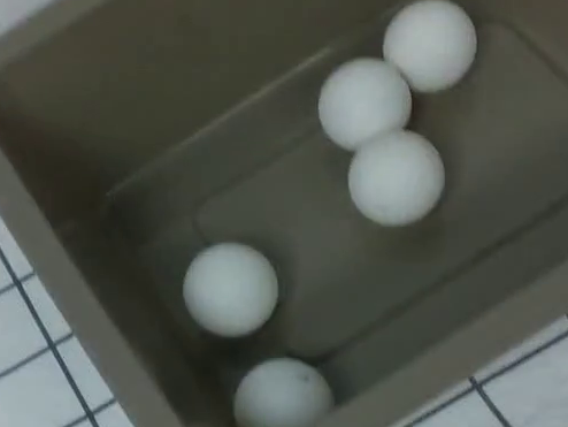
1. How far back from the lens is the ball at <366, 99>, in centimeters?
43.0
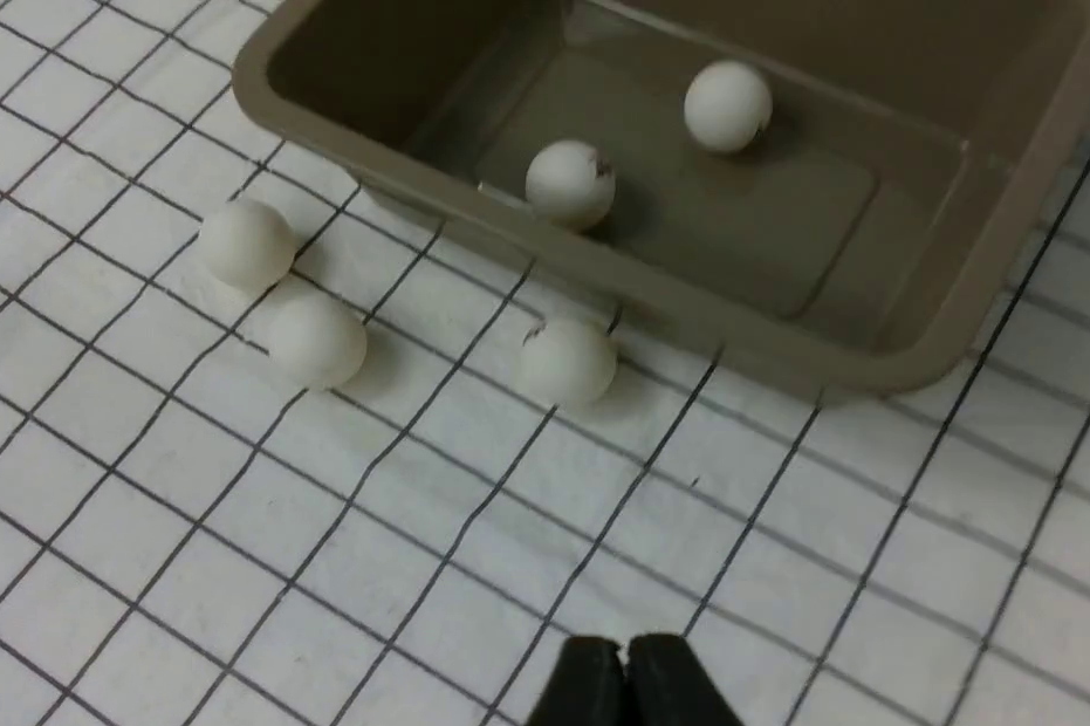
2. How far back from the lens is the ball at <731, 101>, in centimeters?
45.9
